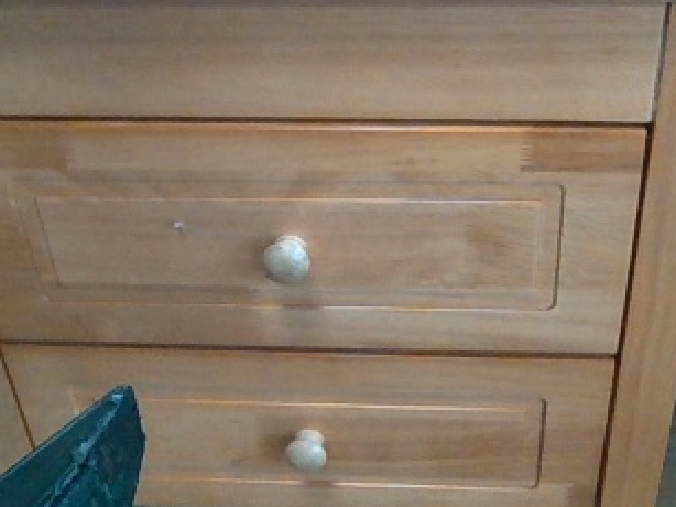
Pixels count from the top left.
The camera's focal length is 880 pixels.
From the viewpoint of this photo, the spot at pixel (531, 100) is forty-two centimetres away.
From the viewpoint of this photo, the spot at pixel (575, 106) is forty-two centimetres away.
From the viewpoint of this photo, the spot at pixel (225, 73) is forty-two centimetres away.
From the viewpoint of this photo, the spot at pixel (175, 455) is fifty-nine centimetres away.
From the viewpoint of this photo, the spot at pixel (384, 360) is fifty-two centimetres away.
From the viewpoint of this photo, the spot at pixel (64, 413) is fifty-seven centimetres away.
The spot at pixel (58, 461) is at a depth of nine centimetres.
